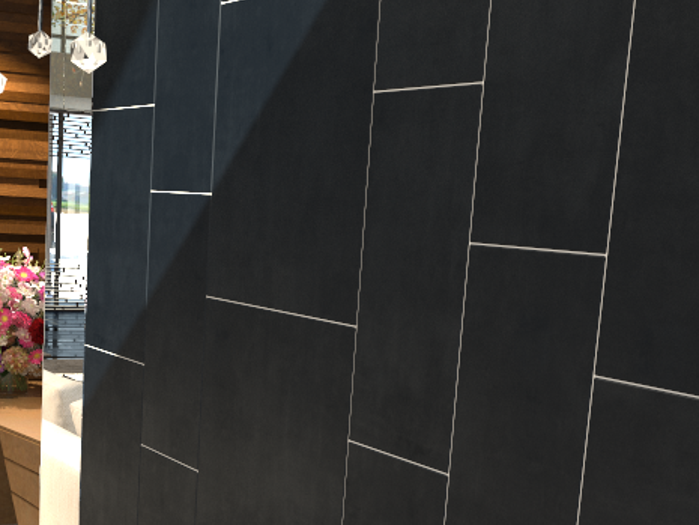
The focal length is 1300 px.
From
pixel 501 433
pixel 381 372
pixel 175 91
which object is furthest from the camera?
pixel 175 91

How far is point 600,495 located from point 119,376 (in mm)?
1574

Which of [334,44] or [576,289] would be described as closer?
[576,289]

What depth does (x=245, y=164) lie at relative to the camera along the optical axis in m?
2.47

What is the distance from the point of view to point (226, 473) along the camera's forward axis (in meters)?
2.50

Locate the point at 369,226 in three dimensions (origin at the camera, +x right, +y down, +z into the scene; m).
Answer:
(0.03, -0.05, 2.11)

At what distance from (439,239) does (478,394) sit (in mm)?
244

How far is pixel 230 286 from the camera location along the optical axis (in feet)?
8.23

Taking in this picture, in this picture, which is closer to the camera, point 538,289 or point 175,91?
point 538,289

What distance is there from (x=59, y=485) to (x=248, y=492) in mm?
1054

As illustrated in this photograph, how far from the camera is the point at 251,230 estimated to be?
8.01 feet

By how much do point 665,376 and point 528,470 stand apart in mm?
273

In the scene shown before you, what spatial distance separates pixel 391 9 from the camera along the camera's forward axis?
2.08 meters

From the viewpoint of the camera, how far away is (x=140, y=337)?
287 centimetres

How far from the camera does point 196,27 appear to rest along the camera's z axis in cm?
266

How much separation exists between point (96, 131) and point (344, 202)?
1124mm

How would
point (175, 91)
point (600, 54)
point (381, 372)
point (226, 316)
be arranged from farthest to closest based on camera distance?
point (175, 91) → point (226, 316) → point (381, 372) → point (600, 54)

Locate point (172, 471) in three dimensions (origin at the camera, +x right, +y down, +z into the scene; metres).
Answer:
(-0.38, 0.44, 2.71)

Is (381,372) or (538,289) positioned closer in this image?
(538,289)

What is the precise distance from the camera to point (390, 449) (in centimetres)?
203

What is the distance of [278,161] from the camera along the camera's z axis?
2363 millimetres

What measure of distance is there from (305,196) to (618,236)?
2.49 ft

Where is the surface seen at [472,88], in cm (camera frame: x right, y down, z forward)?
(17, -24, 190)
